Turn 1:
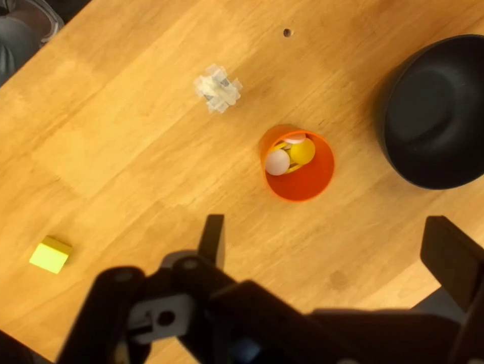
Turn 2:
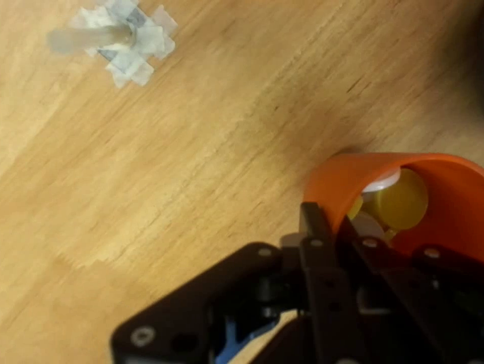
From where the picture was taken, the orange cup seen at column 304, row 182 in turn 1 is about forty-one centimetres away.
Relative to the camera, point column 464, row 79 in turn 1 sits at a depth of forty-four centimetres.
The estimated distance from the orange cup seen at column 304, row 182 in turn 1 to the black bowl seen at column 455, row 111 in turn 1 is twenty-two centimetres.
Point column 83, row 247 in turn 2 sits twenty-six centimetres from the camera.
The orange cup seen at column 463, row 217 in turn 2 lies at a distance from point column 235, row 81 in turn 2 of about fourteen centimetres.
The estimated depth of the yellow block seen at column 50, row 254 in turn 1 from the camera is forty-four centimetres.
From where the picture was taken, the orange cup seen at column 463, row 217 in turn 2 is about seventeen centimetres away.
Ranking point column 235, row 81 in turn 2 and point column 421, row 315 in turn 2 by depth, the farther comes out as point column 235, row 81 in turn 2.
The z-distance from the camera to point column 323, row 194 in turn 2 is seventeen centimetres.
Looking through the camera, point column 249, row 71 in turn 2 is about twenty-one centimetres away.
